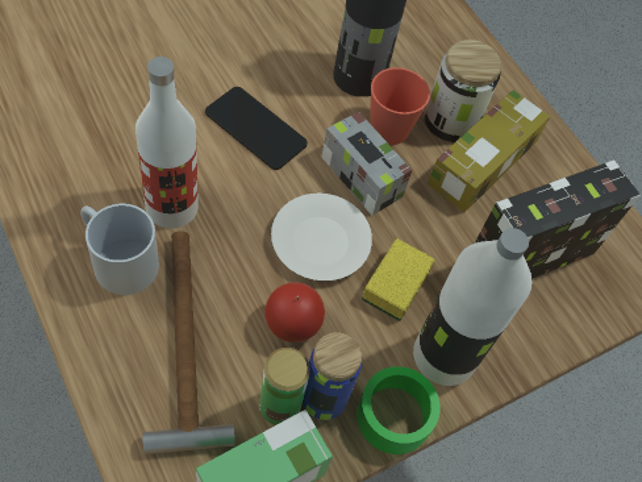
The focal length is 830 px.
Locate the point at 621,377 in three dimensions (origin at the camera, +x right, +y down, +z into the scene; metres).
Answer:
(0.765, 0.346, 2.134)

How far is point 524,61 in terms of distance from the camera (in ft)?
8.714

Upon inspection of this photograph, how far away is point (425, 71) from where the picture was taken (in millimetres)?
1394

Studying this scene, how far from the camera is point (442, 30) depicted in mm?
1447

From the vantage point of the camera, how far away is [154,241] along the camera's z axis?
108.2 centimetres

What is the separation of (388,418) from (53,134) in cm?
64.9

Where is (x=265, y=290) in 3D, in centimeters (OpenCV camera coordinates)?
(-7.8, 6.8, 115.7)

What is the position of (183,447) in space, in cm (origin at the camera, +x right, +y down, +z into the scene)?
(-16.7, 25.0, 101.6)

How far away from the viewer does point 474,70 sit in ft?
3.954

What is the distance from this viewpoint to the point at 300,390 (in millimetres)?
967

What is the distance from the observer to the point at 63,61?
1.322m

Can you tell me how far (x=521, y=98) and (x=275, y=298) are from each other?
525mm

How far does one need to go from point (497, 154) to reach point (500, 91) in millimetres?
200

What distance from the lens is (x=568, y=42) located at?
8.924ft

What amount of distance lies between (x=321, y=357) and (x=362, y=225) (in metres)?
0.302

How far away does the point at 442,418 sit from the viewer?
109.2 cm

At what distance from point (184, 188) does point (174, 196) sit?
19 mm
